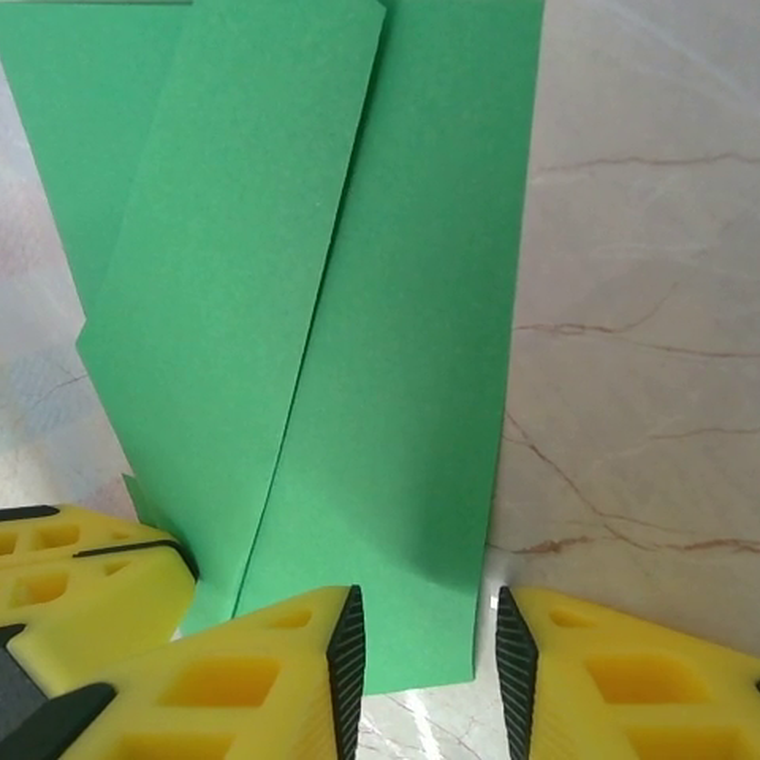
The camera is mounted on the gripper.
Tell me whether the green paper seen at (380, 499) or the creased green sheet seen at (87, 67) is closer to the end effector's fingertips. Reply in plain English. It would be the green paper.
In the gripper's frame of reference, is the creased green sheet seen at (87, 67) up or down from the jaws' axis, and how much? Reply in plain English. The gripper should go 7.4 cm up.
